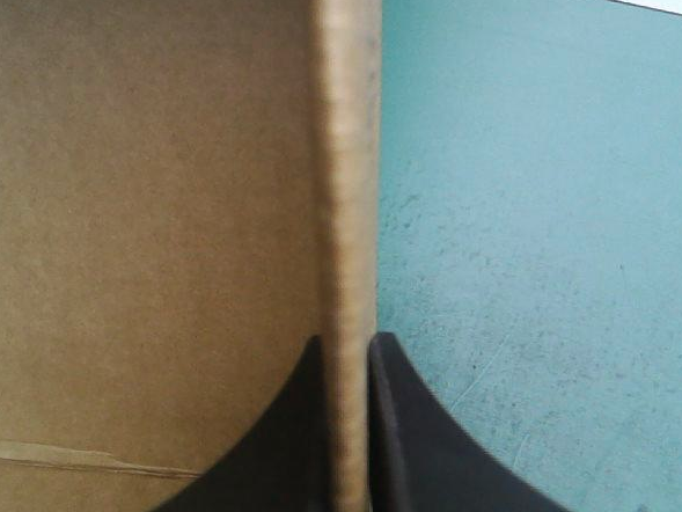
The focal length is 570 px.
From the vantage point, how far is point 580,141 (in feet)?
1.353

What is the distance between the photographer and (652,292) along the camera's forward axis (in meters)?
0.372

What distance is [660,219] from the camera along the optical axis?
387 mm

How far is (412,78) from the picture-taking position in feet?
1.465

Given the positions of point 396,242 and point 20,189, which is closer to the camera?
point 20,189

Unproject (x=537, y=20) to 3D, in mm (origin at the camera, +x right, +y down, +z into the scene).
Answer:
(158, -189, 453)

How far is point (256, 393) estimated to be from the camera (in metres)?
0.178

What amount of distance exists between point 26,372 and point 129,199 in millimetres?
68

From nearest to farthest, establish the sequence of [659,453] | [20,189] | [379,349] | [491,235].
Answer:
[379,349], [20,189], [659,453], [491,235]

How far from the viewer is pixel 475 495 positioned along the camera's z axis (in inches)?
2.66

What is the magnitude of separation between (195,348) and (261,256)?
0.037m

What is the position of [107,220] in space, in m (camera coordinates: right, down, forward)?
(-0.068, -0.010, 0.166)

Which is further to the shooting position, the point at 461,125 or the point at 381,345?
the point at 461,125

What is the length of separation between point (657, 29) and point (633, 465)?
0.321m

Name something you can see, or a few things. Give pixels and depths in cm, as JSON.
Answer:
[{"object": "board", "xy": [149, 206], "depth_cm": 16.3}]

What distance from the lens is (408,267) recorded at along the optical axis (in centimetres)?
39.5

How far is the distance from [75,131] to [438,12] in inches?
15.01

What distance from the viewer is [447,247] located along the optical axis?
0.396m
